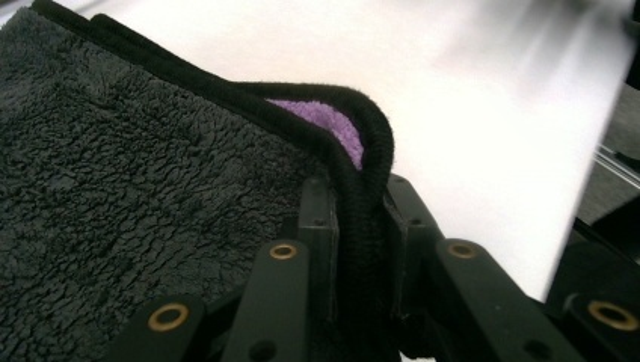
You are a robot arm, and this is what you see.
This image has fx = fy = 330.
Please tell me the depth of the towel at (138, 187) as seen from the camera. about 3.9 inches
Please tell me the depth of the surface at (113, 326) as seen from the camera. about 3.3 inches
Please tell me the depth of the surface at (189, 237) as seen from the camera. about 3.7 inches
